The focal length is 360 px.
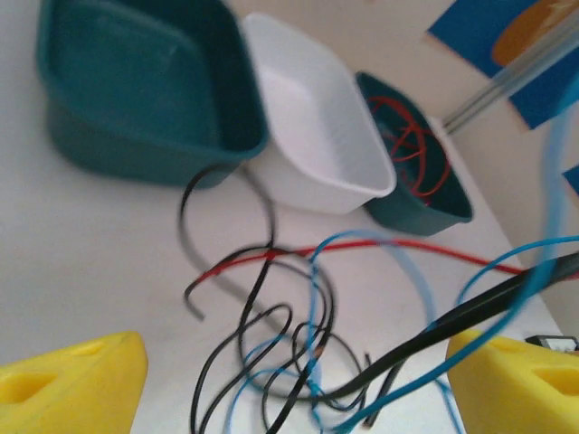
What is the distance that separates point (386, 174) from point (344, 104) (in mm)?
132

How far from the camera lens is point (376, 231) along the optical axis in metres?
0.432

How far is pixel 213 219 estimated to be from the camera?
30.0cm

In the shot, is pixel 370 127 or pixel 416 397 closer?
pixel 416 397

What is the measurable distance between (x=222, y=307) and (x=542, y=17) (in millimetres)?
791

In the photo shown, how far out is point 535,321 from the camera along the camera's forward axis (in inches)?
22.02

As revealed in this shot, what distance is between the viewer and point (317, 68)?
1.587ft

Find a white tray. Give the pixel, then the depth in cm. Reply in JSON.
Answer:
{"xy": [308, 127], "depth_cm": 46.5}

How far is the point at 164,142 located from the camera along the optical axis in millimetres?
228

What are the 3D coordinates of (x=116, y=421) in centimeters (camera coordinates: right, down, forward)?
(-4.0, 4.7, 8.0)

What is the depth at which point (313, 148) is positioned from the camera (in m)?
0.445

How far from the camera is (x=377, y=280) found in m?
0.384

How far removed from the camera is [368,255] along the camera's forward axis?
399 millimetres

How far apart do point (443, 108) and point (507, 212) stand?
0.899ft

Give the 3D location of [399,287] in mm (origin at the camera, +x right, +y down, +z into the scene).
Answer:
(123, 80, 400)

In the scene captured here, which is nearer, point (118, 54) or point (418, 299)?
point (118, 54)

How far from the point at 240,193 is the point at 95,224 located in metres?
0.130

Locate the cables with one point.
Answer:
[301,353]

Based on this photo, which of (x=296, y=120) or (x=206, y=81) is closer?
(x=206, y=81)
